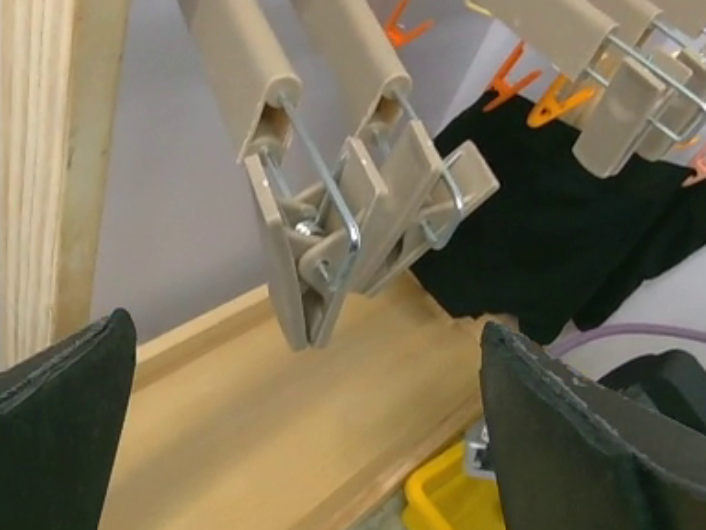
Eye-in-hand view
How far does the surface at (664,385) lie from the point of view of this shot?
16.3 inches
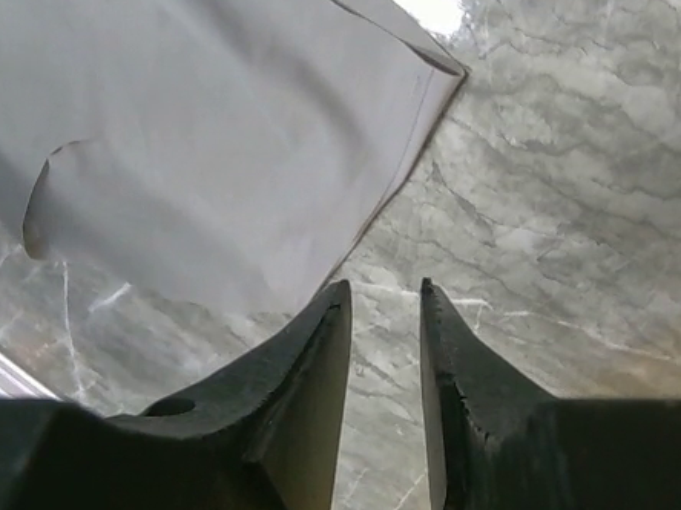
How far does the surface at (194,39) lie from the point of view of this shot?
8.1 inches
